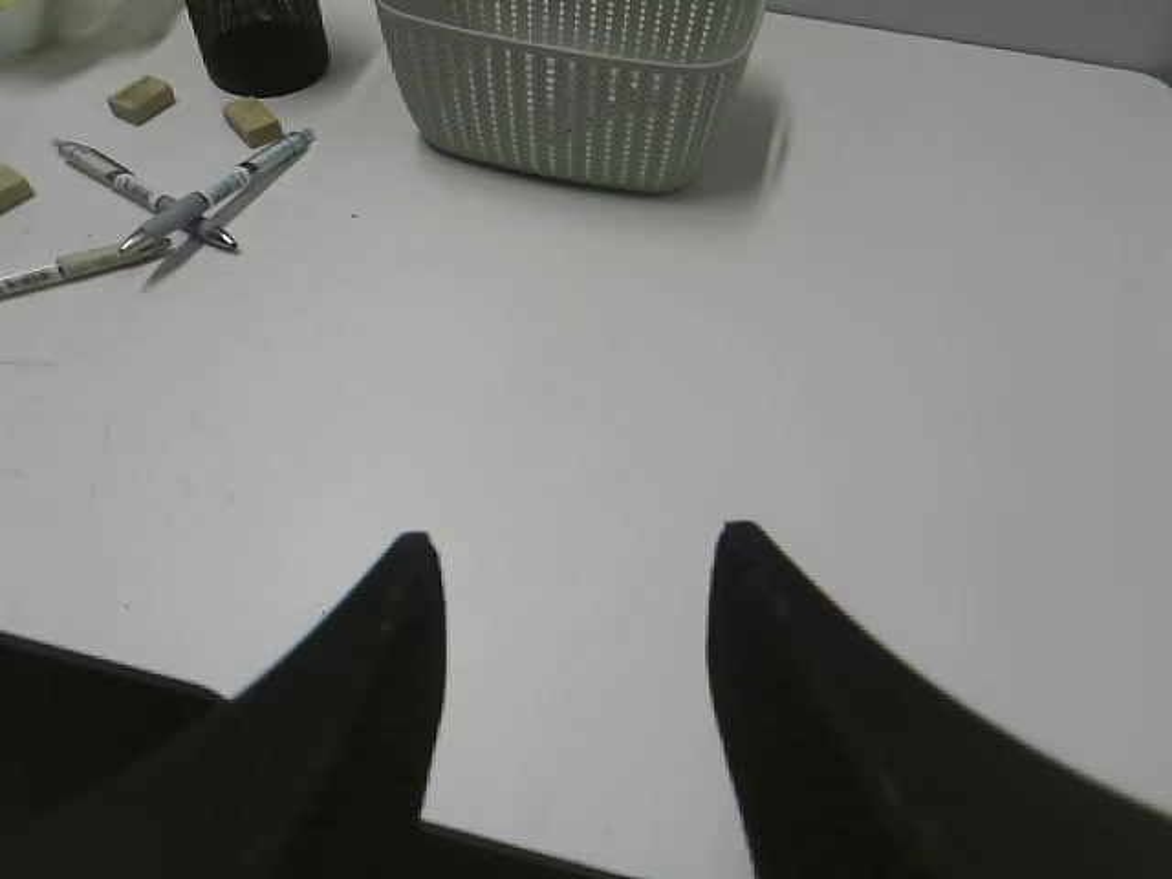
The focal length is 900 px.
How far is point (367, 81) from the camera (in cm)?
59.0
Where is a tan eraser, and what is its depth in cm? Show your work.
Pixel: (246, 114)
Edge pixels: (232, 100), (272, 140)
Size in pixels = √((272 - 232)² + (140 - 100)²) = 57 px
Physical size ≈ 3.6 cm
Depth = focal length · physical size / size in pixels = 900 · 3.6 / 57 = 56.8 cm
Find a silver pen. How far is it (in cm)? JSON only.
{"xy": [83, 264], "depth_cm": 46.7}
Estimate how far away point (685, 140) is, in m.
0.493
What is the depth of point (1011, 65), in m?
0.629
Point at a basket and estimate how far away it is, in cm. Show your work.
Pixel: (599, 92)
Edge pixels: (403, 96), (731, 96)
Size in pixels = 731 - 403 = 328 px
Physical size ≈ 18.6 cm
Depth = focal length · physical size / size in pixels = 900 · 18.6 / 328 = 51.0 cm
